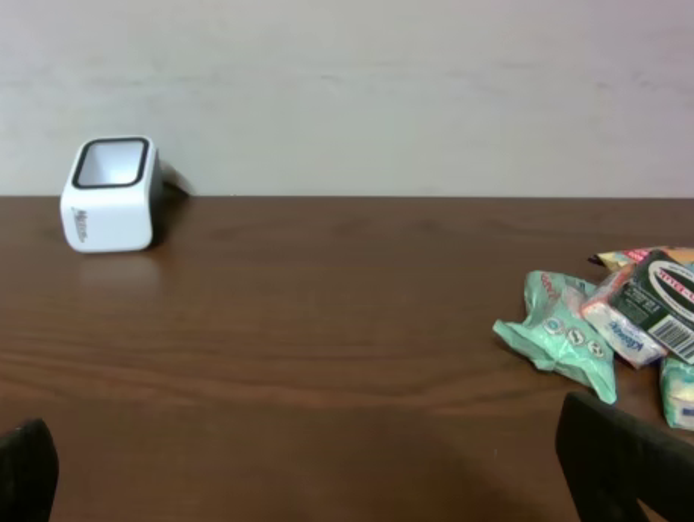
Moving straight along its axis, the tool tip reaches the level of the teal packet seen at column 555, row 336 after 8.4in.
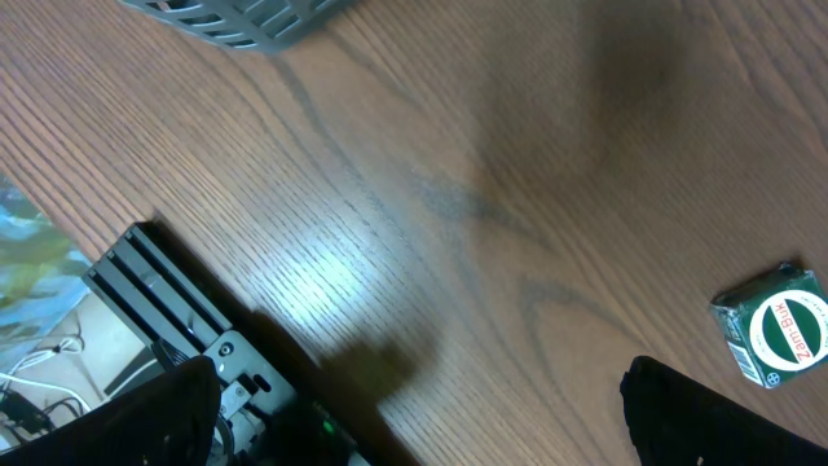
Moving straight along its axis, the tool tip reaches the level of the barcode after 6.3in.
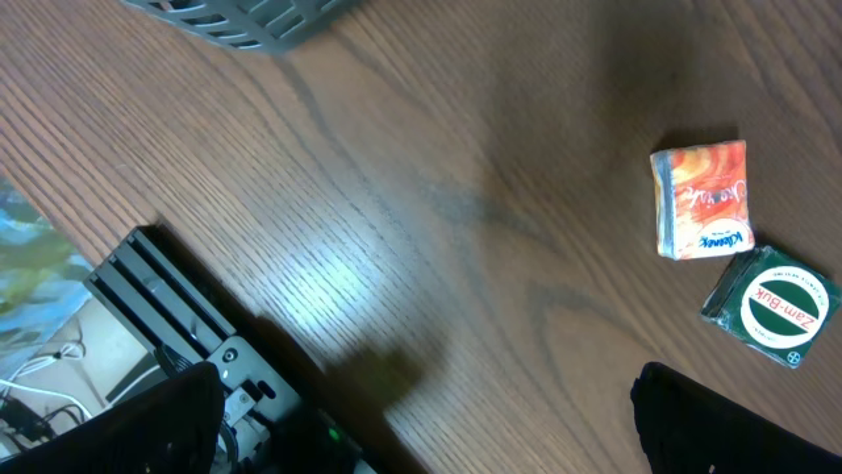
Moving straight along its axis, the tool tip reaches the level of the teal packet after 6.6in.
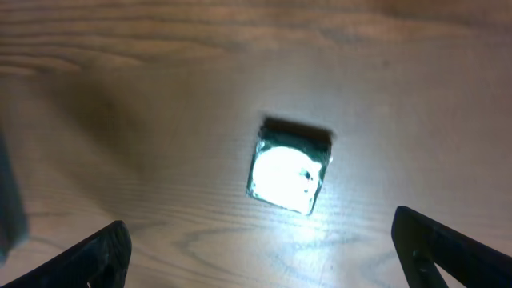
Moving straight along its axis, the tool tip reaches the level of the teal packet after 4.8in.
